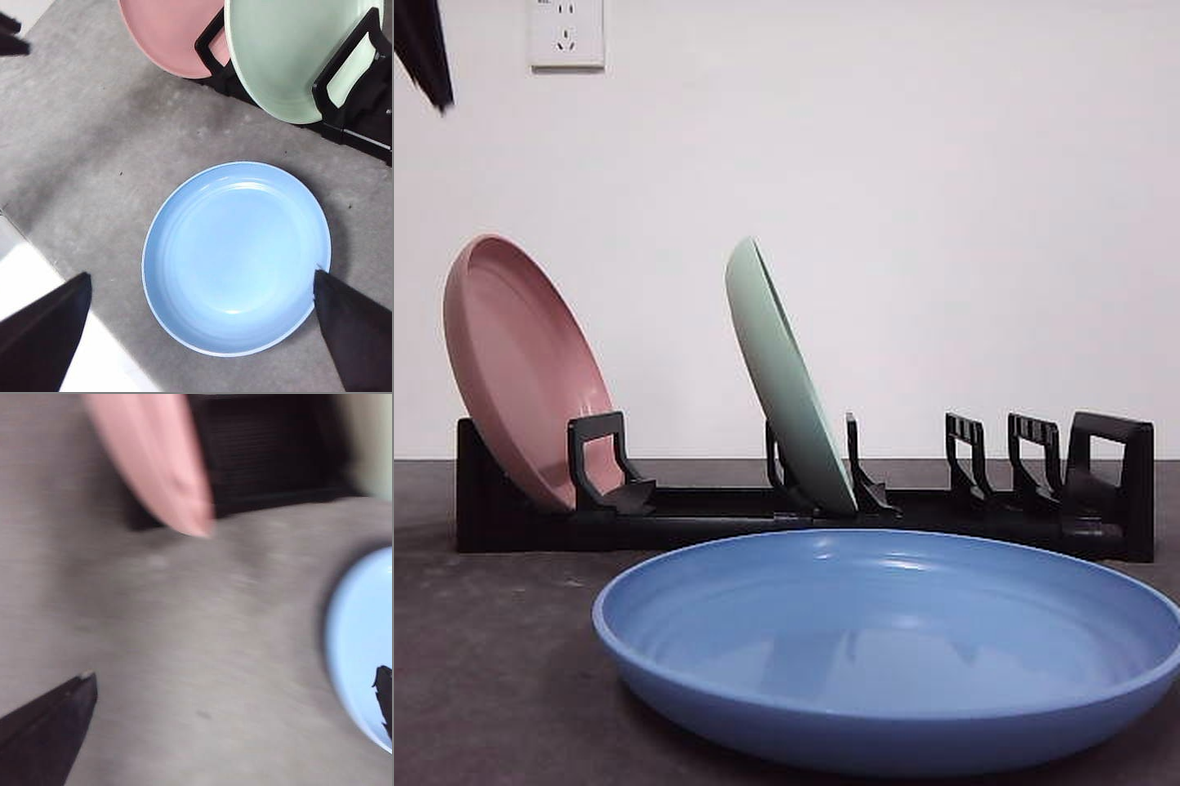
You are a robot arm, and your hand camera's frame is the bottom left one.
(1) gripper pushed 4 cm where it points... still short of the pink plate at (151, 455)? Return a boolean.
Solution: True
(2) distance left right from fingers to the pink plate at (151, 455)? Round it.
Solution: Close to 5 cm left.
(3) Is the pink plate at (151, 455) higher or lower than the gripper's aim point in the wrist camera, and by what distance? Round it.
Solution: Should be 7 cm up.
